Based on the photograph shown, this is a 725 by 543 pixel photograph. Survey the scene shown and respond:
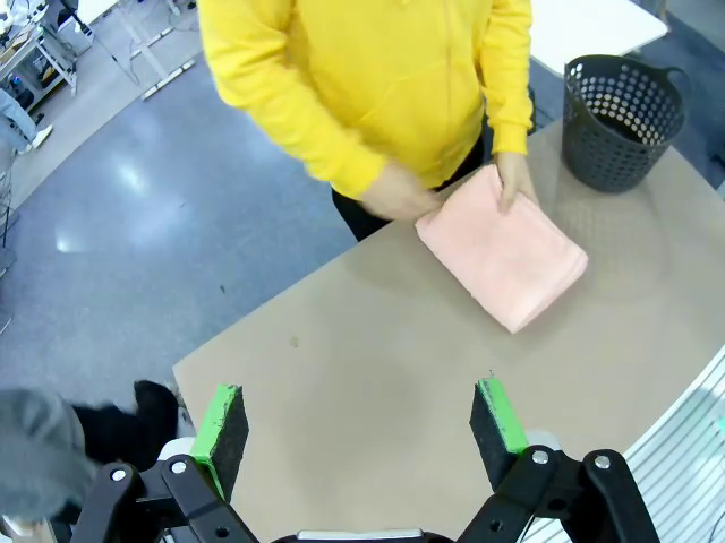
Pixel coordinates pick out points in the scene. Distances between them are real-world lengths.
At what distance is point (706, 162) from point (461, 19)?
1.997 meters

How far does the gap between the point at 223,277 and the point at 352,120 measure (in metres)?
1.399

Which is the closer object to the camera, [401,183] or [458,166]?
[401,183]

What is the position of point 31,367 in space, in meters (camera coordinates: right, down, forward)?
(-2.091, 0.564, 1.959)

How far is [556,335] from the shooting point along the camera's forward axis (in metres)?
0.645

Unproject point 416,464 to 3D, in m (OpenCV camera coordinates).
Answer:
(0.089, 0.302, 0.616)

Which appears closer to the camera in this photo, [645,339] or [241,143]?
[645,339]

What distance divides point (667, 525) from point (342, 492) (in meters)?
0.654

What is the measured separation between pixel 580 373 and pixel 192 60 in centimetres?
327.9

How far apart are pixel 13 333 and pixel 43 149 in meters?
1.791

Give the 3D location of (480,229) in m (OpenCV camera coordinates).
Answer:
(0.204, -0.084, 0.682)

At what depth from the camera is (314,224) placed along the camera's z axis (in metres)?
1.869

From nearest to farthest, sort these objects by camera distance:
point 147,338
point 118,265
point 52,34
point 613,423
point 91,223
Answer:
point 613,423, point 147,338, point 118,265, point 91,223, point 52,34

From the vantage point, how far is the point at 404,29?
1.663 feet

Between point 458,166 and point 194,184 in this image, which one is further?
point 194,184

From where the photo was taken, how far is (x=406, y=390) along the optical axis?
2.183 feet

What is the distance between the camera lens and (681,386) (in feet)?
1.817

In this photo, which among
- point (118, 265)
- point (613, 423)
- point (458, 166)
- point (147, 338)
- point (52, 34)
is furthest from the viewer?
point (52, 34)

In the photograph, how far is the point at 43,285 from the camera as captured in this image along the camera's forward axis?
2171mm

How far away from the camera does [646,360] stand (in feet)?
1.934

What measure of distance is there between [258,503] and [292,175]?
1.670 metres

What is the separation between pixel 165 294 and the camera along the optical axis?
1911mm

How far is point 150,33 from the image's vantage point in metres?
3.146
